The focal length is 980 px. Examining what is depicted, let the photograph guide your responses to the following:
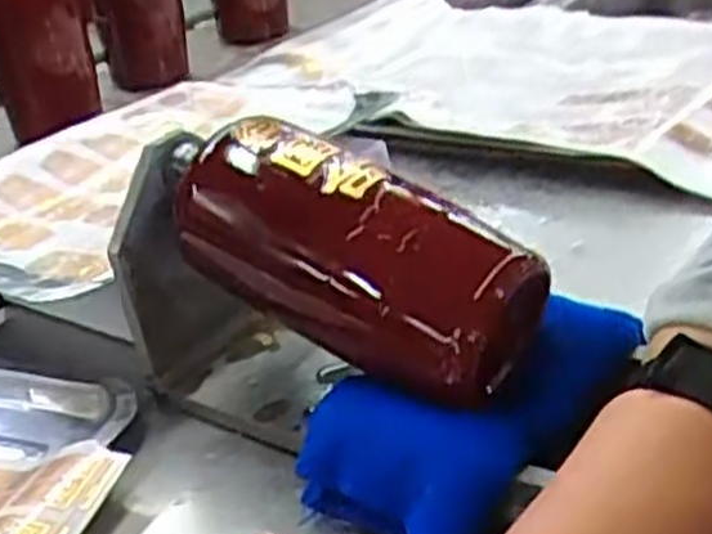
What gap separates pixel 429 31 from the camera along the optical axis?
1029 millimetres

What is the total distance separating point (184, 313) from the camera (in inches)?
20.55

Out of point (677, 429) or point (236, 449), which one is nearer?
point (677, 429)

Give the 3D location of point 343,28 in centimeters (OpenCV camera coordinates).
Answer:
(-1.4, -25.0, 103.3)

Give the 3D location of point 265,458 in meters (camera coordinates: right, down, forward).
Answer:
(-0.043, 0.092, 0.472)

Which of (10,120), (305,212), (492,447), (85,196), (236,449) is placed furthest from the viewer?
(10,120)

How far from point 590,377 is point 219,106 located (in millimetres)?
501

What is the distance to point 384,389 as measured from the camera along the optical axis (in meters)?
0.421

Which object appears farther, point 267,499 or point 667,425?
point 267,499

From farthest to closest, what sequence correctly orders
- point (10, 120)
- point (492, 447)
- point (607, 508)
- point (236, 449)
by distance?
1. point (10, 120)
2. point (236, 449)
3. point (492, 447)
4. point (607, 508)

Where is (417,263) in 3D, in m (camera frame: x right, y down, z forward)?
(0.025, -0.002, 0.401)

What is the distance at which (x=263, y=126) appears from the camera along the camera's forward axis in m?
0.464

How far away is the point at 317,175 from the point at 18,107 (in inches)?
24.05

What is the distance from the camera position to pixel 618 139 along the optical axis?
2.326 feet

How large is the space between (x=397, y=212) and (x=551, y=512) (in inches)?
6.15

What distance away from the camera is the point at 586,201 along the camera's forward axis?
2.168ft

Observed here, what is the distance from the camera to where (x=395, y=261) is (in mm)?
403

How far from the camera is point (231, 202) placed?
454 millimetres

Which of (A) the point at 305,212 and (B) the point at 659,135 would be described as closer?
(A) the point at 305,212

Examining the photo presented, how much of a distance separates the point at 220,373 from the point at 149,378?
3.7 centimetres

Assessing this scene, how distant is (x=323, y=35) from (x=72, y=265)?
1.723 feet

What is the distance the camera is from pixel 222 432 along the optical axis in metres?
0.491

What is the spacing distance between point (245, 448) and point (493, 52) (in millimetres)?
652
